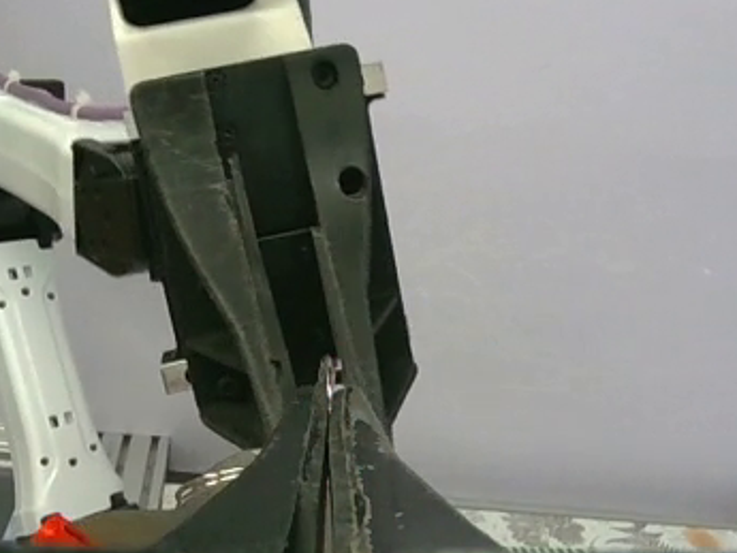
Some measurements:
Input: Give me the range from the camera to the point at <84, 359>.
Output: Roughly 839 mm from the viewpoint.
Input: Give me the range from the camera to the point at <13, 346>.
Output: Roughly 539 mm from the viewpoint.
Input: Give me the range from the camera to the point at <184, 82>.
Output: Roughly 230 mm from the viewpoint.
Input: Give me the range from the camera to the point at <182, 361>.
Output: Roughly 255 mm from the viewpoint.
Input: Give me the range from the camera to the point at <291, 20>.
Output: Roughly 256 mm from the viewpoint.
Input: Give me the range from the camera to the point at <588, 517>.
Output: Roughly 920 mm from the viewpoint.
